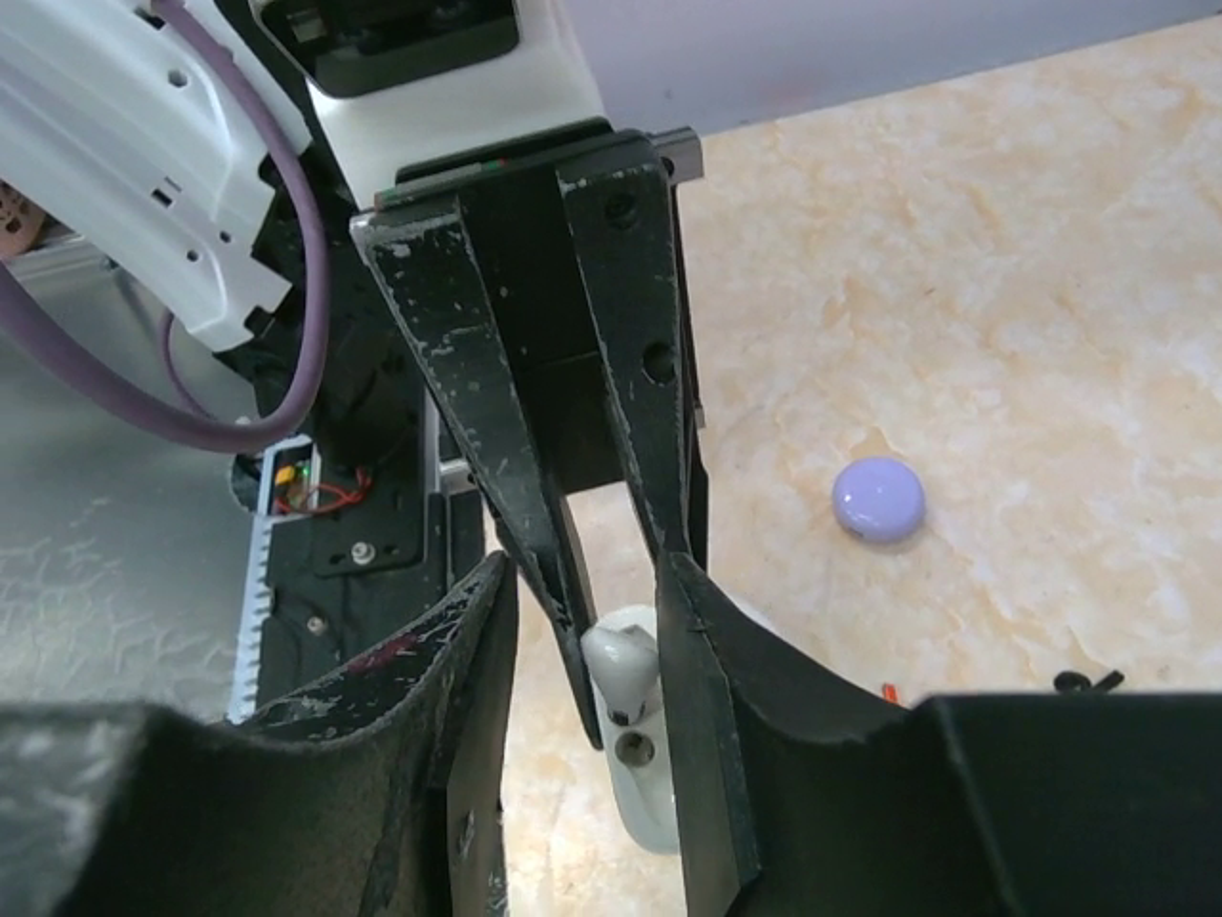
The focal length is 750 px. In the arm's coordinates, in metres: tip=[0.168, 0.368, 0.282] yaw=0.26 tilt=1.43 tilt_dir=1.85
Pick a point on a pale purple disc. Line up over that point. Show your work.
Pale purple disc: at (875, 491)
Where the gripper would land: (605, 604)
Offset right in the picture ≈ 0.121 m
Offset up in the picture ≈ 0.144 m
Picture right, in the arm's axes = (cos(yaw), sin(yaw)) = (cos(0.26), sin(0.26)) = (0.966, 0.257)
Picture up, in the arm's axes = (-sin(yaw), cos(yaw)) = (-0.257, 0.966)
Move = offset right × picture right + offset up × picture up = 0.121 × (0.966, 0.257) + 0.144 × (-0.257, 0.966) = (0.080, 0.170) m
Goal = tip + move = (0.168, 0.368) + (0.080, 0.170) = (0.248, 0.538) m
Distance to move = √(0.080² + 0.170²) = 0.188 m
Lined up before the move (within 0.02 m)? 0.188 ≥ 0.02, so no
